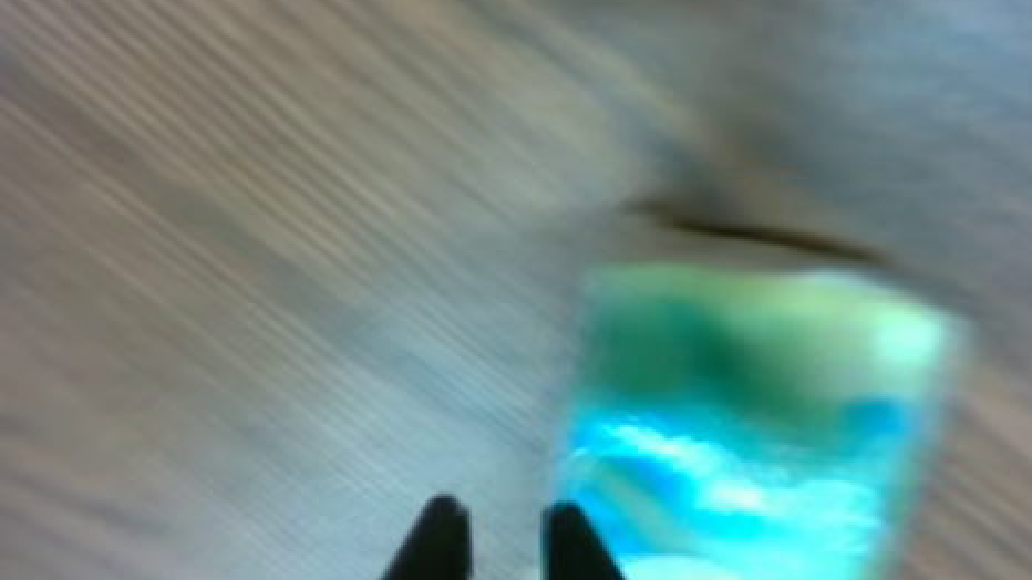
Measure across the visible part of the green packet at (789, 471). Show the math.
True span ≈ 6.6 cm
Edge pixels: (565, 437), (915, 491)
Span in the image = √((915 − 565)² + (491 − 437)²) = 354 px
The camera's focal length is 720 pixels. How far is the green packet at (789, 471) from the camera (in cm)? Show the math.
Distance = focal length × true span / span in the image = 720 × 6.6 / 354 = 13.4 cm
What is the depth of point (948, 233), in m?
0.118
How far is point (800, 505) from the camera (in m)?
0.133
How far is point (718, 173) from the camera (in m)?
0.124
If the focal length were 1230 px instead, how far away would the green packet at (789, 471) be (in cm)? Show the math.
Distance = focal length × true span / span in the image = 1230 × 6.6 / 354 = 22.9 cm
